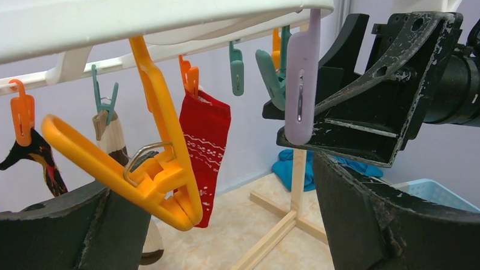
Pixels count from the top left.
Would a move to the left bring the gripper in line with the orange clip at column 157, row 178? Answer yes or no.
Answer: Yes
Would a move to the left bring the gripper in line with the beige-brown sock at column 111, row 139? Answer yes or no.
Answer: Yes
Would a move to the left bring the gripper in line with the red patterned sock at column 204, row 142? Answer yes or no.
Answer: Yes
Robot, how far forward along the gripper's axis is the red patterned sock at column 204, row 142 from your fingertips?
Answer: Something like 14.1 cm.
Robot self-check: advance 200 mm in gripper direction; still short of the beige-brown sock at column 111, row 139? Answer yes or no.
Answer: No
